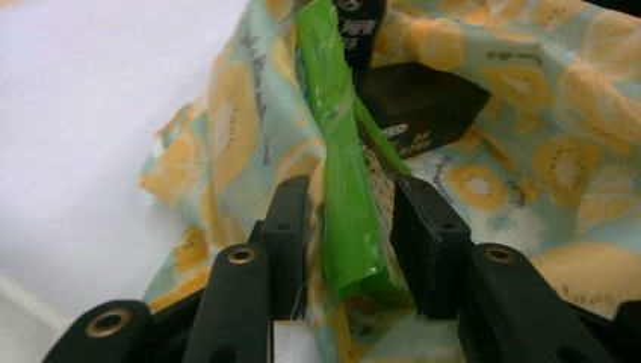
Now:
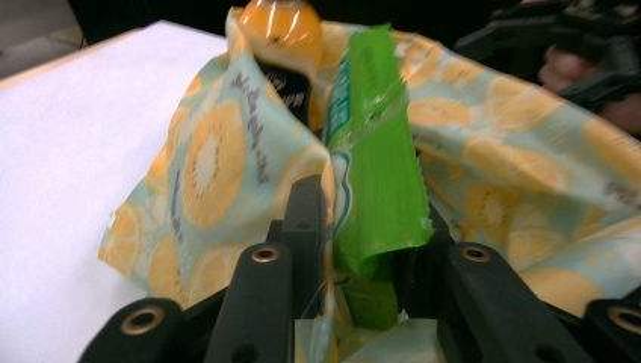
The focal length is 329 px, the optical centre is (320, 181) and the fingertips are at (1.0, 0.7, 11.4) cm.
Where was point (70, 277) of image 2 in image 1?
[111, 191]
